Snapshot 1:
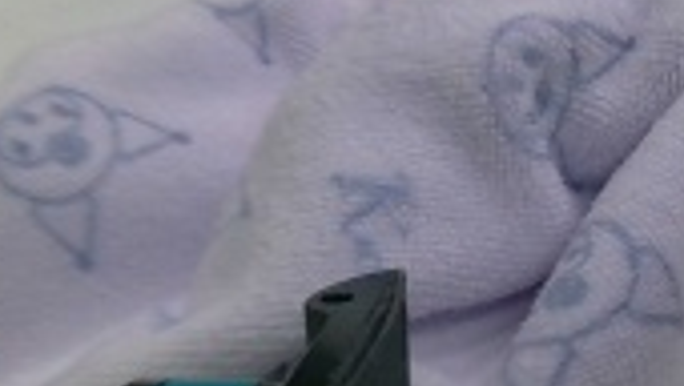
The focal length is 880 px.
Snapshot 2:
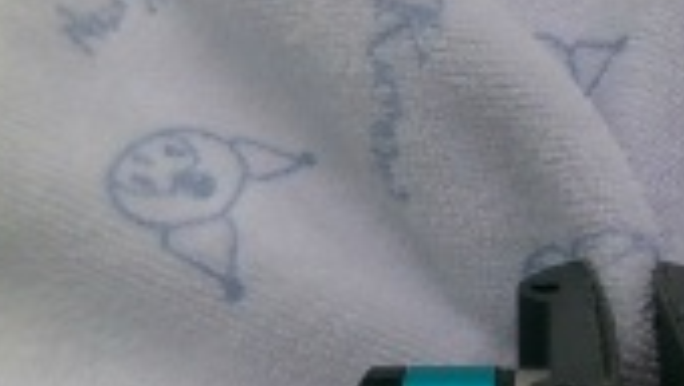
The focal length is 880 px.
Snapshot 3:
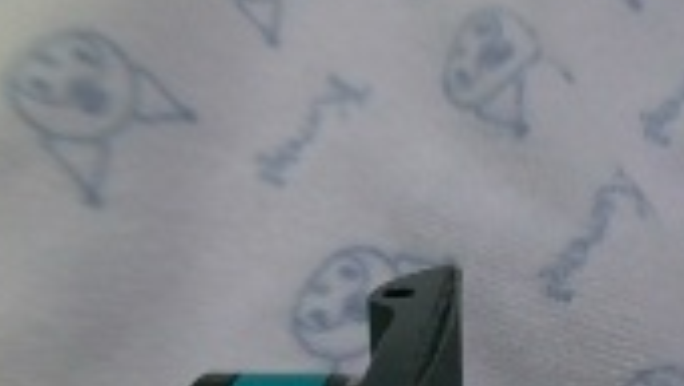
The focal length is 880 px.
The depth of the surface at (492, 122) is 16.6 cm.
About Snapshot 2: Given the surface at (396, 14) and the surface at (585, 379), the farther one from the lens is the surface at (396, 14).
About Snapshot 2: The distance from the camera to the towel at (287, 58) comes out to 13.0 cm.
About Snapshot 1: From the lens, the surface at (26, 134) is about 15.2 cm away.
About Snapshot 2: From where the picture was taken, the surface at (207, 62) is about 13.8 cm away.
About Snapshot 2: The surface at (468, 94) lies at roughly 11.4 cm from the camera.
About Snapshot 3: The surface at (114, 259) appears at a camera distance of 16.1 cm.
